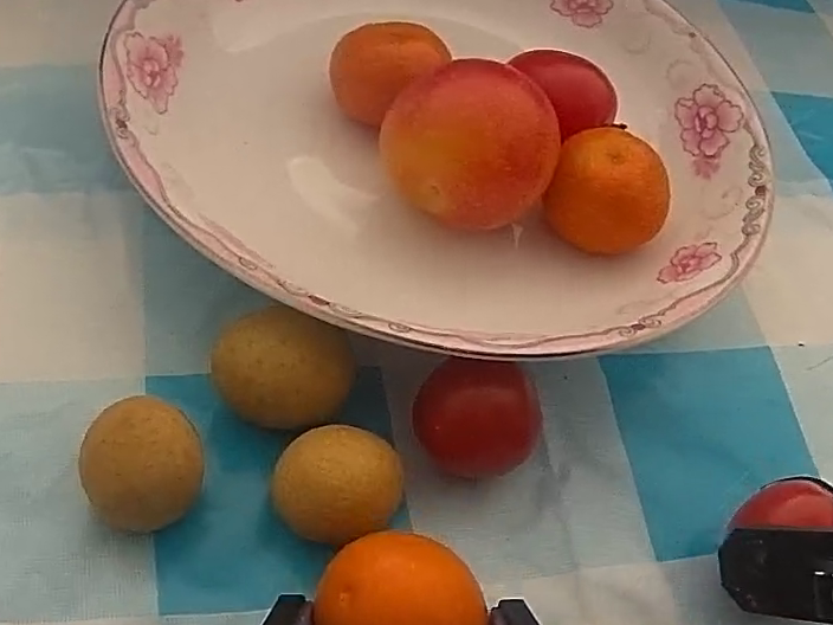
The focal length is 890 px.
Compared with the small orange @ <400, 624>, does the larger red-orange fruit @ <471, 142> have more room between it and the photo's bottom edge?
Yes

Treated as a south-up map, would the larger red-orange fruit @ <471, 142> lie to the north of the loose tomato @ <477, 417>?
No

